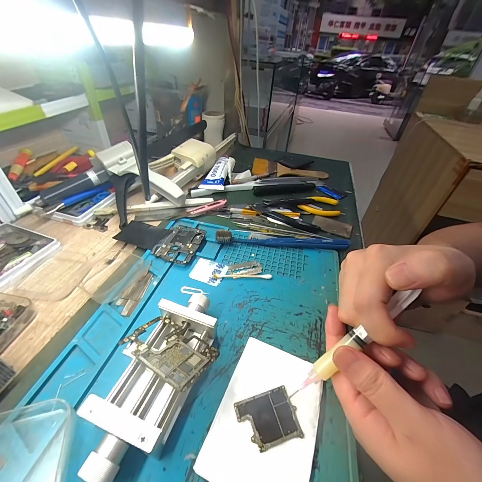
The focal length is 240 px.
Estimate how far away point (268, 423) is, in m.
0.176
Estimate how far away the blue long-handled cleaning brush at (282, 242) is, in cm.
32.7
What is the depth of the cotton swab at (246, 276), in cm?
28.6
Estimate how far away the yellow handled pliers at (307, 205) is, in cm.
41.9
